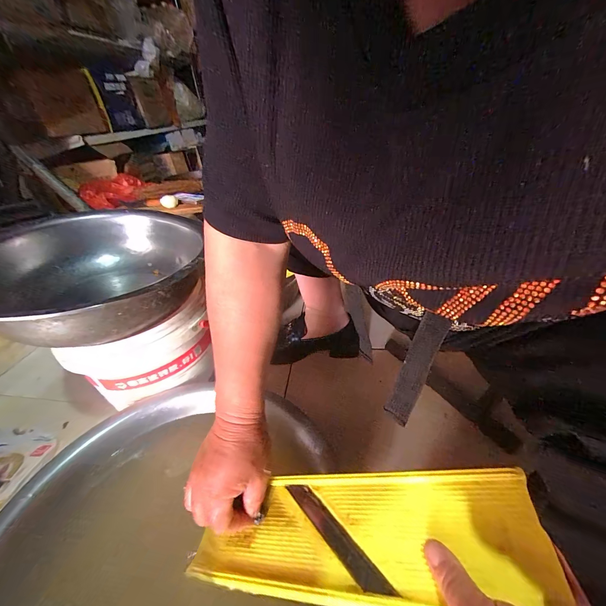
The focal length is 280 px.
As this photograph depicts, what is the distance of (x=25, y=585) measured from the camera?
0.315 m

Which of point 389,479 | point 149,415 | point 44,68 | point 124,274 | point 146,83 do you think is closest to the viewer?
point 389,479

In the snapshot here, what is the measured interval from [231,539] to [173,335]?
0.267 metres

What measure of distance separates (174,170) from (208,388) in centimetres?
151.1

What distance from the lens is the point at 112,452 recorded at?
1.345 feet

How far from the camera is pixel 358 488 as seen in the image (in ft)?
0.961

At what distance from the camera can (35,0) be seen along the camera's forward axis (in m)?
0.966

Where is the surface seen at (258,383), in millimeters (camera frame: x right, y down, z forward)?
(-47, 86, 303)

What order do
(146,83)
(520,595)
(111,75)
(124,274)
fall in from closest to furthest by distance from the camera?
(520,595) → (124,274) → (111,75) → (146,83)

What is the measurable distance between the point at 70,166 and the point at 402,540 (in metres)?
1.513

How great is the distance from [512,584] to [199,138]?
227.4 cm

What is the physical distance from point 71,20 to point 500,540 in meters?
1.923

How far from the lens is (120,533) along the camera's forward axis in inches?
15.66

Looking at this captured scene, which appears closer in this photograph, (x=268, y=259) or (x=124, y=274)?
(x=268, y=259)

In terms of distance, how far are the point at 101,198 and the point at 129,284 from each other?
753 mm

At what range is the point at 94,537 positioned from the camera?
1.232 feet

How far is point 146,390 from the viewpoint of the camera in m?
0.447

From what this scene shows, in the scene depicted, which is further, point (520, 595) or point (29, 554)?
point (29, 554)

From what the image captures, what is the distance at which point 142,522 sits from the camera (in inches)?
16.55

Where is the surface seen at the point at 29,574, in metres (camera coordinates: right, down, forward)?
(-0.309, 0.306, 0.320)

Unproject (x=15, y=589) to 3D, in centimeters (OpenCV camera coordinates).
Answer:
(-31.2, 31.1, 30.8)

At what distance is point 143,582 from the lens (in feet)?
1.304

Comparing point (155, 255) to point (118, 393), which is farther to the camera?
point (155, 255)
